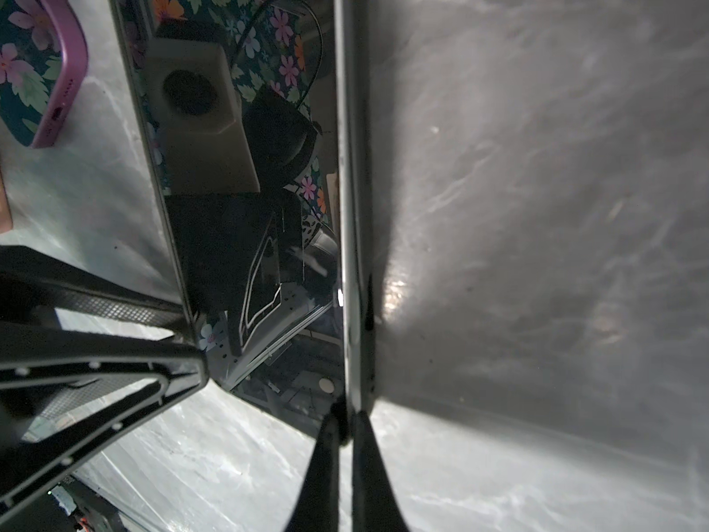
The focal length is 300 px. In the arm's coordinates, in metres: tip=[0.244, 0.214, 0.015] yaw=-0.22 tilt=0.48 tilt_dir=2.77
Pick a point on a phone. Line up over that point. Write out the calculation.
Phone: at (26, 60)
Where the gripper would land: (344, 413)
Error right in the picture ≈ -0.129 m
Error up in the picture ≈ 0.103 m
Picture right, in the arm's axes = (cos(yaw), sin(yaw)) = (cos(-0.22), sin(-0.22)) = (0.976, -0.218)
Picture up, in the arm's axes = (-sin(yaw), cos(yaw)) = (0.218, 0.976)
Move = error right × picture right + error up × picture up = -0.129 × (0.976, -0.218) + 0.103 × (0.218, 0.976) = (-0.103, 0.129) m
New position = tip + move = (0.244, 0.214) + (-0.103, 0.129) = (0.141, 0.343) m
Distance to move = √((-0.103)² + 0.129²) = 0.165 m
Lined up already (within 0.02 m)? 0.165 ≥ 0.02, so no
